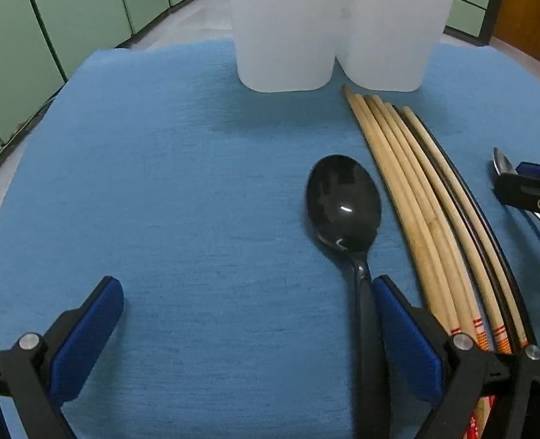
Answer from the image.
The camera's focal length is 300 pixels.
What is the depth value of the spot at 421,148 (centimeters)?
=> 16.3 centimeters
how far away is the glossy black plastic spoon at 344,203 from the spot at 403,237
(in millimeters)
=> 36 millimeters
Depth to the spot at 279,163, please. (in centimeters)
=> 15.7 centimeters
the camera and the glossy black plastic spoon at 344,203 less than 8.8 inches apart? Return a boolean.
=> true
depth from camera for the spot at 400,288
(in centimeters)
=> 12.0 centimeters
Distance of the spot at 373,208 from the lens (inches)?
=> 5.1 inches
